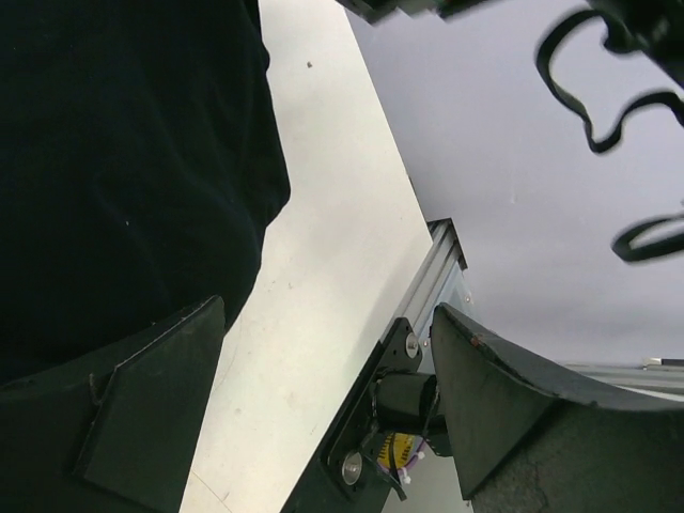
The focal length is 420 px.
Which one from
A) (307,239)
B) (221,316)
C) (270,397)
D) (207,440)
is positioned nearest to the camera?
(221,316)

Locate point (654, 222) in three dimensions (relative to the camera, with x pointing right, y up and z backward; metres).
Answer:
(0.384, 0.047, -0.507)

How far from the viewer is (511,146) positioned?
53.4cm

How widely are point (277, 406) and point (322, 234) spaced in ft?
0.525

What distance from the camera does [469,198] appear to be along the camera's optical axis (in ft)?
1.978

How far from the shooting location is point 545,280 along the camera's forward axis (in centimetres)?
62.4

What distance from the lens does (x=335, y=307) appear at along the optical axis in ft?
1.344

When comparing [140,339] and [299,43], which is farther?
[299,43]

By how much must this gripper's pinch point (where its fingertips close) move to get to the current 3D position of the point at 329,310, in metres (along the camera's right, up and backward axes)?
(-0.005, -0.030, -0.252)

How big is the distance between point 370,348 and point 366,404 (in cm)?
5.8

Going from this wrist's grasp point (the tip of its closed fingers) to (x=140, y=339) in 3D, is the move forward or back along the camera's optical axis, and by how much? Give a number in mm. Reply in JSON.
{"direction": "back", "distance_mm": 48}

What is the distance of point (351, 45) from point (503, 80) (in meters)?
0.185

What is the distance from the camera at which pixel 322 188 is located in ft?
1.340

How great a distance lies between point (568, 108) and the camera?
0.479 m

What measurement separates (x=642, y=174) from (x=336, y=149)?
0.360 meters

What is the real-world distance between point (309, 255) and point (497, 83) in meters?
0.320

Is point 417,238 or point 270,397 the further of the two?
point 417,238

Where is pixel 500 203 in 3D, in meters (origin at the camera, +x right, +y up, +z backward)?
(0.225, 0.081, -0.586)

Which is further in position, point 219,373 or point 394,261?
point 394,261

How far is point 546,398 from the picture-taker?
0.066 metres

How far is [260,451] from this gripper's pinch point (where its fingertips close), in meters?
0.221

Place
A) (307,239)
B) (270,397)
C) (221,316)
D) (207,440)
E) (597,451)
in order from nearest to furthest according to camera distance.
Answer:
(597,451) < (221,316) < (207,440) < (270,397) < (307,239)

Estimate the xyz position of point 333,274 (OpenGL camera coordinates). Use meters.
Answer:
(-0.006, -0.013, -0.412)

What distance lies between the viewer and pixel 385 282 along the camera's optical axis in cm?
48.7

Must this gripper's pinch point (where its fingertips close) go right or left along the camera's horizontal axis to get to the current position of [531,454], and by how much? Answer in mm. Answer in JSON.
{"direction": "right", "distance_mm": 37}

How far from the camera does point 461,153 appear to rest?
22.37 inches

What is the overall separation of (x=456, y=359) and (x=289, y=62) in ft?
1.156
